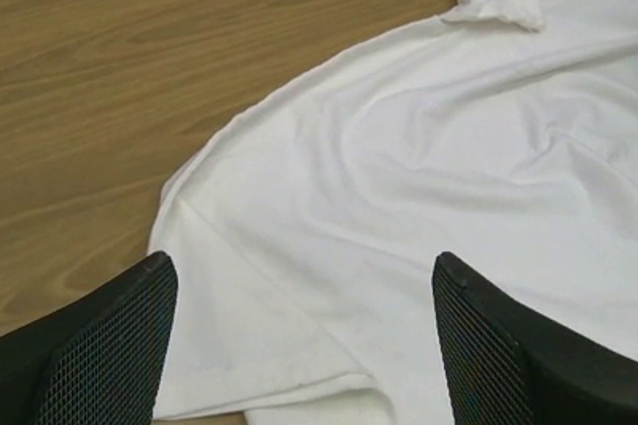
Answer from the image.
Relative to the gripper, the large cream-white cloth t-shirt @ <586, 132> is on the right.
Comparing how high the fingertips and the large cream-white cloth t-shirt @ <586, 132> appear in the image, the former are lower.
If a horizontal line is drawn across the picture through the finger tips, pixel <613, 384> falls below it.
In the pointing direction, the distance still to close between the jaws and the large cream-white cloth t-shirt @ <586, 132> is 26.5 centimetres.
